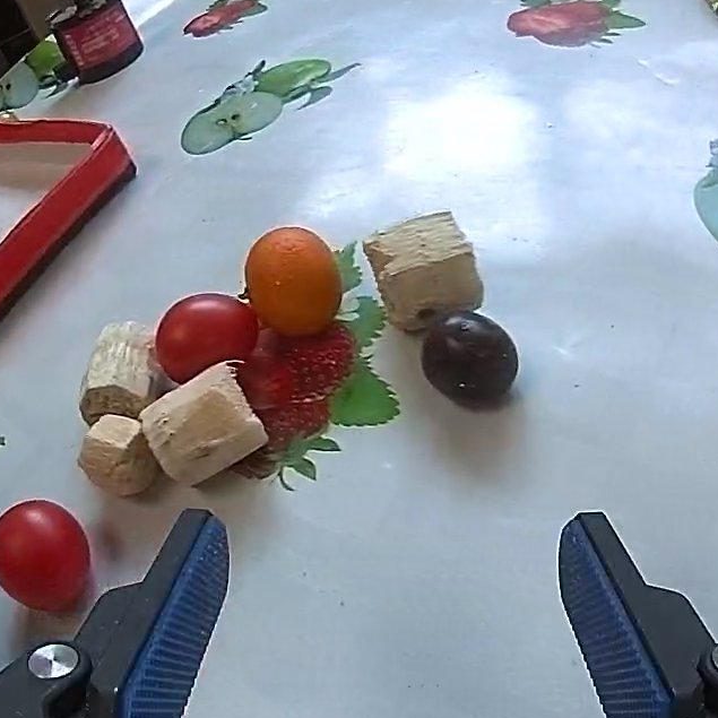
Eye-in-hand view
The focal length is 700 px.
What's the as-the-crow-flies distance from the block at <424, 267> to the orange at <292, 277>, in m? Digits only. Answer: 0.042
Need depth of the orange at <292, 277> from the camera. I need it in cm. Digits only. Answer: 21.3
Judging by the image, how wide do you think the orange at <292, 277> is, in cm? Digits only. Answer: 3.0
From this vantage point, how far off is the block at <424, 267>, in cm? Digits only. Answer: 20.0
